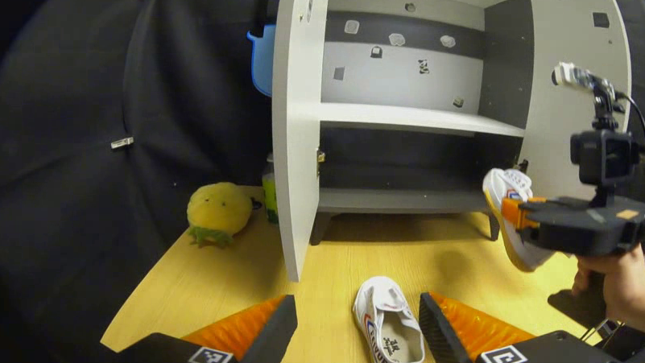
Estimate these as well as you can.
The spot at (204,51) has a depth from the camera of seven hundred seventeen millimetres.
Checking the spot at (156,201) against the spot at (408,191), the one with less depth is the spot at (408,191).
distance from the spot at (408,191) to the spot at (204,51) is roughly eight hundred thirty millimetres
The distance from the camera to the spot at (361,231) is six hundred seven millimetres.
The spot at (277,261) appears at a camera distance of five hundred millimetres.
The spot at (316,157) has a depth from the camera of four hundred thirty-eight millimetres.
The distance from the spot at (156,201) to the spot at (316,157) is seven hundred eighty-one millimetres.
The spot at (361,231) lies at a distance from the spot at (277,261) of about two hundred twenty-one millimetres.
